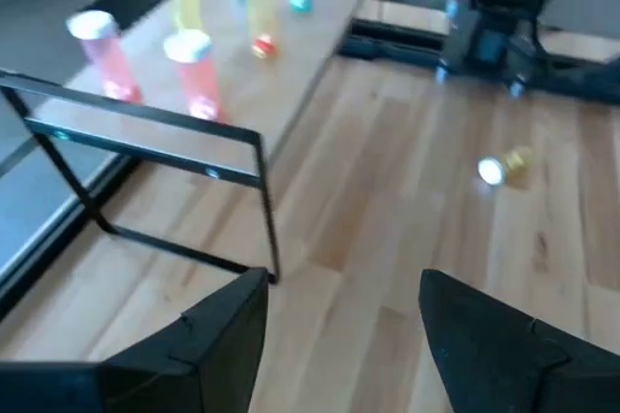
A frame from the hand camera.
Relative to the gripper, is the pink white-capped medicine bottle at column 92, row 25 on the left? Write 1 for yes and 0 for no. 1
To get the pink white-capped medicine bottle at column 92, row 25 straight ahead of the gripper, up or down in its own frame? In the gripper's frame, pointing straight at the pink white-capped medicine bottle at column 92, row 25 requires the gripper to move up.
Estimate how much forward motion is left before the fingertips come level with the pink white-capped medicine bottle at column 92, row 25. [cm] The pink white-capped medicine bottle at column 92, row 25 is 19.6 cm ahead.
